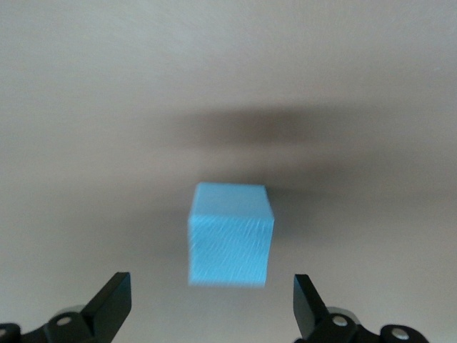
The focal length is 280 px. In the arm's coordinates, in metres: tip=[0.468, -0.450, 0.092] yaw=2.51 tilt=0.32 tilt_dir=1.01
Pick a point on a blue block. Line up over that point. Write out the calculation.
Blue block: at (230, 234)
Going straight down, the gripper lands at: (215, 230)
Gap right in the image ≈ 0.012 m
Gap up in the image ≈ -0.004 m
Image right, in the arm's axes = (cos(yaw), sin(yaw)) = (cos(2.51), sin(2.51)) = (-0.807, 0.590)
Image up, in the arm's axes = (-sin(yaw), cos(yaw)) = (-0.590, -0.807)
Move = gap right * image right + gap up * image up = 0.012 * (-0.807, 0.590) + (-0.004) * (-0.590, -0.807) = (-0.007, 0.010) m
Target = tip + move = (0.468, -0.450) + (-0.007, 0.010) = (0.461, -0.440) m
Length of the move = sqrt((-0.007)^2 + 0.010^2) = 0.012 m
Lined up before the move (within 0.02 m)? 0.012 < 0.02, so yes
